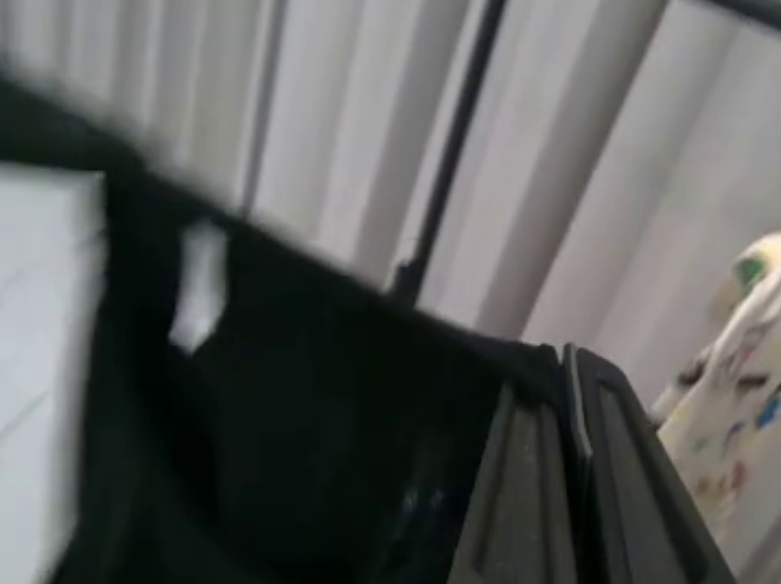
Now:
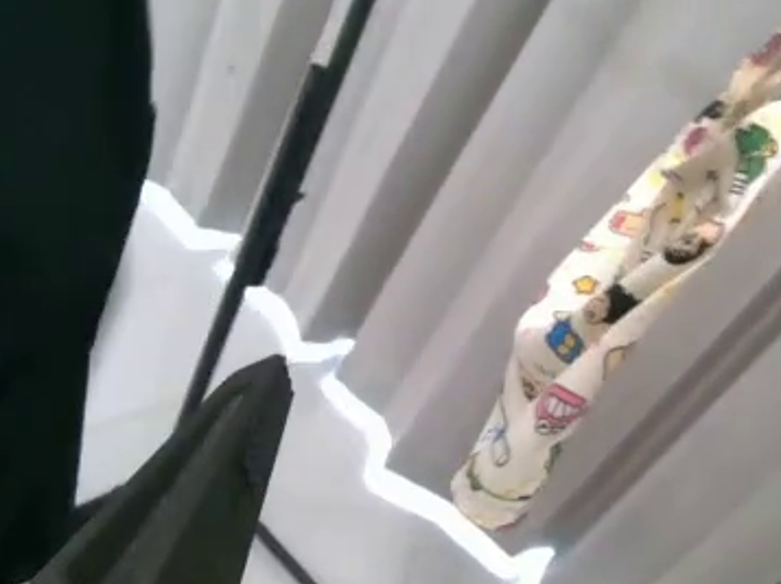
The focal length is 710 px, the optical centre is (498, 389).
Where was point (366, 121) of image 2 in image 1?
[447, 287]
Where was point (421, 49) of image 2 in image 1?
[489, 218]
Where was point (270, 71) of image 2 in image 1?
[357, 255]
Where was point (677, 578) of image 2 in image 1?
out of view
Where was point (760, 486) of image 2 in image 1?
out of view
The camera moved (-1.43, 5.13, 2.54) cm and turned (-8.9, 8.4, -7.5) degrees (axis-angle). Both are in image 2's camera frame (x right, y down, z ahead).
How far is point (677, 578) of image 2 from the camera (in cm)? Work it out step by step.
Same point in image 1: out of view, so can't triangulate
Depth by eye ≈ 109.9 cm
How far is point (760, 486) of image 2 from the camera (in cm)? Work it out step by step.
Same point in image 1: out of view, so can't triangulate
Depth by eye ≈ 99.4 cm
